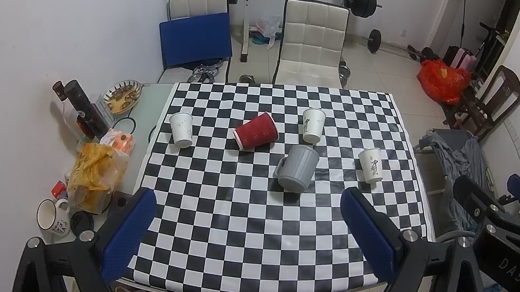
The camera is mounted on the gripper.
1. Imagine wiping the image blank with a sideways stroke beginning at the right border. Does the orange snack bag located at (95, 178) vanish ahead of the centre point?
No
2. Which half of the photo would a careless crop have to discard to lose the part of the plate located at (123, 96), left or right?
Left
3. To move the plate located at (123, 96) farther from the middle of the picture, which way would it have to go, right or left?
Left
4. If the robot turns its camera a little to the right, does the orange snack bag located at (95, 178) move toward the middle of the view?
No
